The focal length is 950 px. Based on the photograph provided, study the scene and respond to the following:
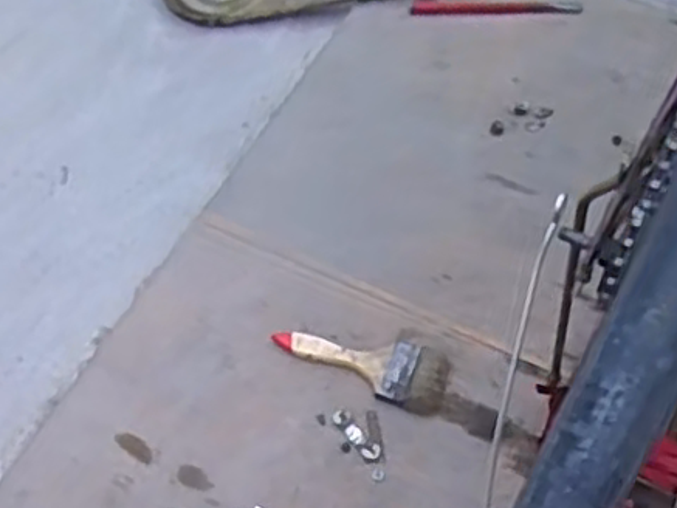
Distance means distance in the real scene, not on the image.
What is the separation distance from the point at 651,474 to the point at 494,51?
2.038 feet

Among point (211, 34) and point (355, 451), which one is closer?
point (355, 451)

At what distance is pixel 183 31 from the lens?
1.32 m

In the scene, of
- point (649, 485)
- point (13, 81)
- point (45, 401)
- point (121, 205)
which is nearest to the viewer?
point (649, 485)

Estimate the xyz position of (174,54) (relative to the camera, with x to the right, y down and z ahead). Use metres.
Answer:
(-0.217, -0.261, 1.294)

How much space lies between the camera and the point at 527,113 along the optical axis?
120.1cm

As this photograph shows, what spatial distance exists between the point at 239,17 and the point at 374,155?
1.047 ft

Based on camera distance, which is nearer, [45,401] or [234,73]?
[45,401]

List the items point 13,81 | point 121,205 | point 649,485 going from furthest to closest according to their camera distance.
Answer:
point 13,81, point 121,205, point 649,485

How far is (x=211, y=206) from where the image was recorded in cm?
113.4

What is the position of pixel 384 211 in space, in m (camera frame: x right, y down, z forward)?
(0.055, -0.049, 1.124)

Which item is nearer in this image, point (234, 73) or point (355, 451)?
point (355, 451)

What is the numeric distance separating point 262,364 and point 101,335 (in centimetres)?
19.1

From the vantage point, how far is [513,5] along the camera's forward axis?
1318mm

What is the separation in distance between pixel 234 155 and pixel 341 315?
0.28 metres

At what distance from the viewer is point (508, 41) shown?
4.192ft

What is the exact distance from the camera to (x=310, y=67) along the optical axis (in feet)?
4.19

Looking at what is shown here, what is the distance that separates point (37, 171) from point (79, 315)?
21.2 cm

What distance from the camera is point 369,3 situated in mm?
1332

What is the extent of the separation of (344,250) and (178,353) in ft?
0.75

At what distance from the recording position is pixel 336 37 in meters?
1.31

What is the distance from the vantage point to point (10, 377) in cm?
100.3

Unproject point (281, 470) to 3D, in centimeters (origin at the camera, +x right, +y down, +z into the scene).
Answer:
(-5.6, 21.2, 91.8)
